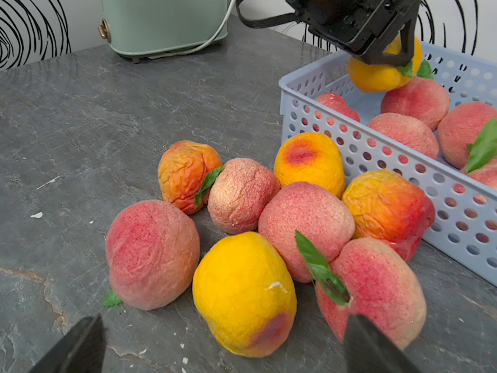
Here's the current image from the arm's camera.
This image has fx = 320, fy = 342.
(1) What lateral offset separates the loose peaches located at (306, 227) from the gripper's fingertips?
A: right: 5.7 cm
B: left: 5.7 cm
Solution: A: right: 5.7 cm
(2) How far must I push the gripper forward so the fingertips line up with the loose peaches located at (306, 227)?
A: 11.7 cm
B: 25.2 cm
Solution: A: 11.7 cm
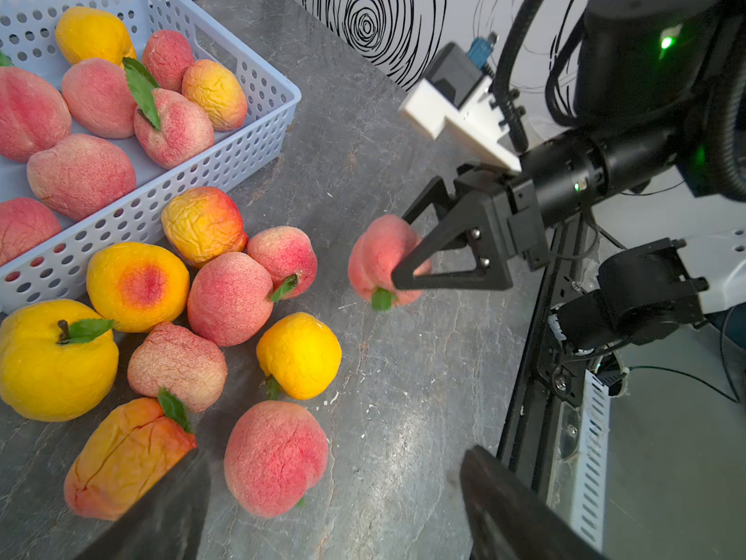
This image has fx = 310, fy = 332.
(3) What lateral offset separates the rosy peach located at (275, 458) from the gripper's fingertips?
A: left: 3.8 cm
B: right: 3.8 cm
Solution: A: left: 3.8 cm
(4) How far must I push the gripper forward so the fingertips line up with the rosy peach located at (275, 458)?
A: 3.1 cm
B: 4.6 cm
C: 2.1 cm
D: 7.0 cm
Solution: D: 7.0 cm
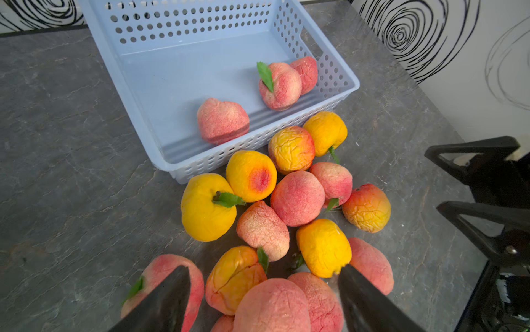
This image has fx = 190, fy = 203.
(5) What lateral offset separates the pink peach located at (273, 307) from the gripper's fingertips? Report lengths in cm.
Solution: Right: 0.8 cm.
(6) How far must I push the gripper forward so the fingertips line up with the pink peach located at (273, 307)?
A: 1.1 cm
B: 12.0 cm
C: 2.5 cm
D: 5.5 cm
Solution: C: 2.5 cm
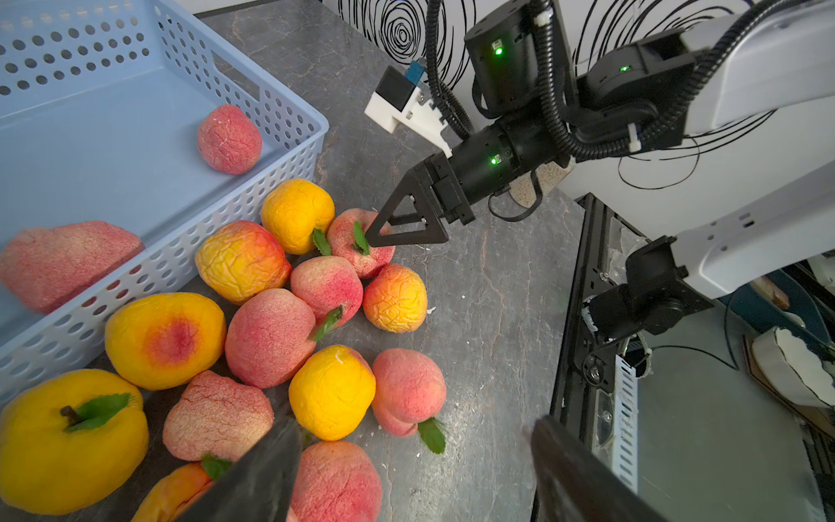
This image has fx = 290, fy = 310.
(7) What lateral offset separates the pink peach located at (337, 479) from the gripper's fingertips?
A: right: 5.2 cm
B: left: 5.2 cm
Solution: B: left: 5.2 cm
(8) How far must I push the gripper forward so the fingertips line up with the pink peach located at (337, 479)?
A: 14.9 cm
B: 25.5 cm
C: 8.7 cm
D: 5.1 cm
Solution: D: 5.1 cm
